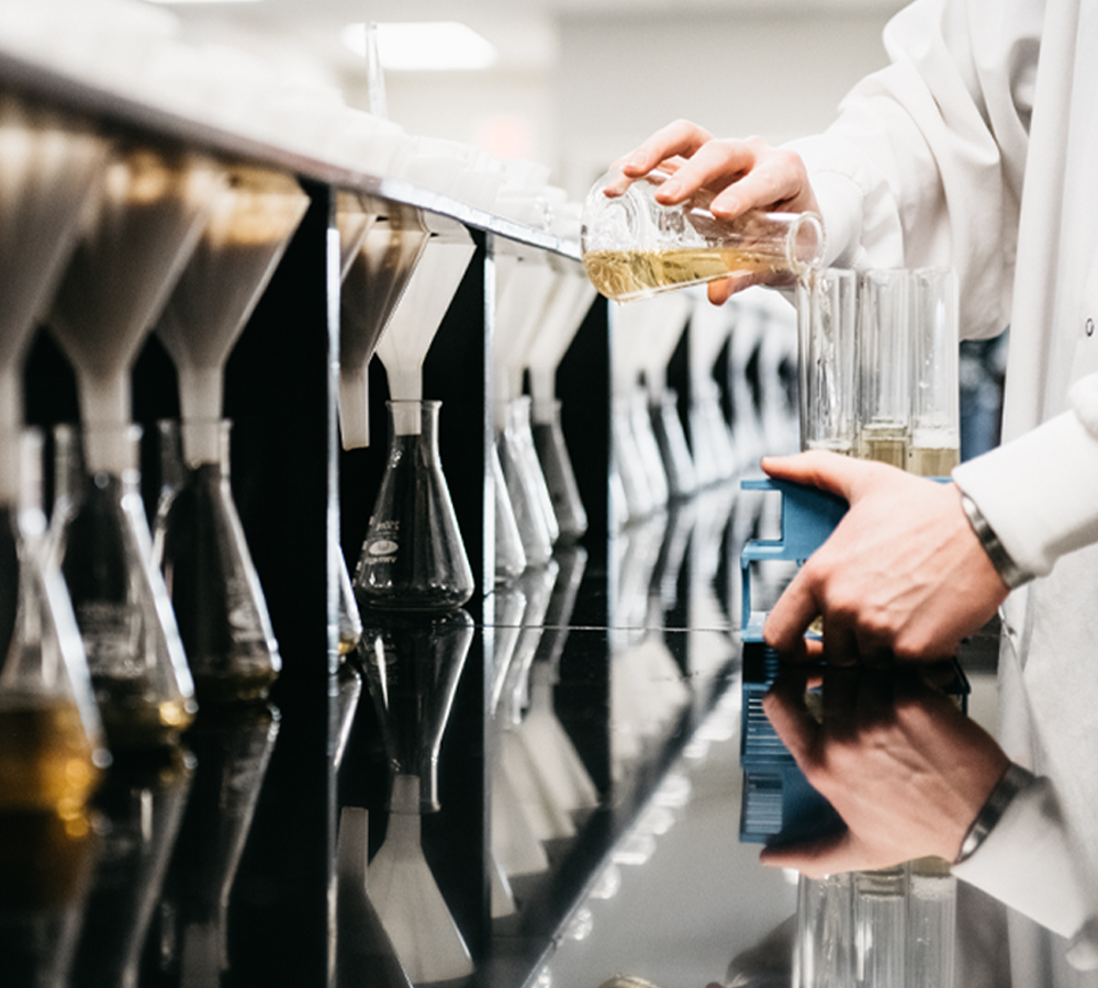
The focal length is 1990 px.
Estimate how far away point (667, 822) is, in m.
0.783
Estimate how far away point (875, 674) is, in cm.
102.3
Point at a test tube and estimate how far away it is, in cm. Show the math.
Pixel: (933, 373)
Edges: (933, 268), (933, 474)
Span in the image = 474 - 268 = 206 px
Actual span ≈ 10.8 cm
Depth = focal length × actual span / span in the image = 1990 × 10.8 / 206 = 104.3 cm
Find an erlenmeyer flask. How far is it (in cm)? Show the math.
Pixel: (120, 595)
Edges: (71, 428), (155, 744)
Span in the image = √((155 - 71)² + (744 - 428)²) = 327 px
Actual span ≈ 13.6 cm
Depth = focal length × actual span / span in the image = 1990 × 13.6 / 327 = 82.8 cm
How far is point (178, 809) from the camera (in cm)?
77.9
